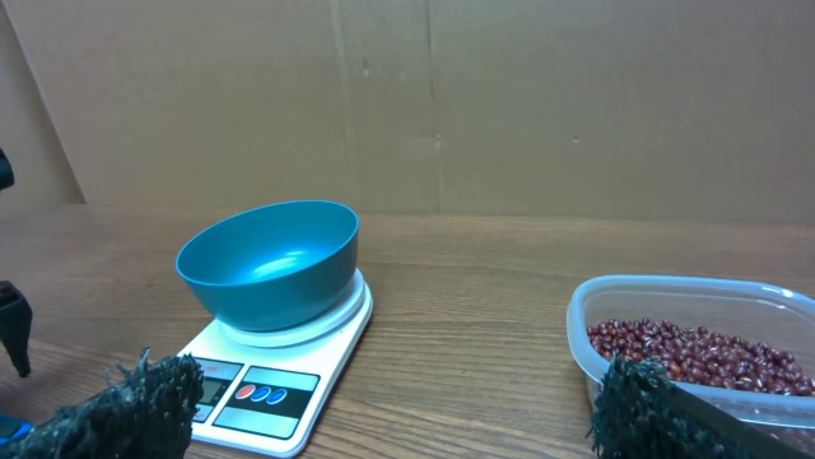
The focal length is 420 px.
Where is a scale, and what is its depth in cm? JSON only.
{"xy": [273, 371], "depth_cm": 34.0}
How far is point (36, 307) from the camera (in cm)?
52.0
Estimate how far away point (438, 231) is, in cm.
59.7
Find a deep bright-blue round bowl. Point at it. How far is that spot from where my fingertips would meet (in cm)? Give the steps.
Where the fingertips would meet: at (403, 380), depth ≈ 9.5 cm
Deep bright-blue round bowl: at (268, 265), depth ≈ 45.5 cm
Ahead = object depth − fingertip depth = 45.5 − 9.5 = 36.0 cm
Right of the fingertips ≈ -15.0 cm
Down from the fingertips ≈ 0.7 cm
Total distance = √(ahead² + right² + down²) = √(36.0² + (-15.0)² + 0.7²) = 39.0 cm
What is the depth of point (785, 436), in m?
0.210
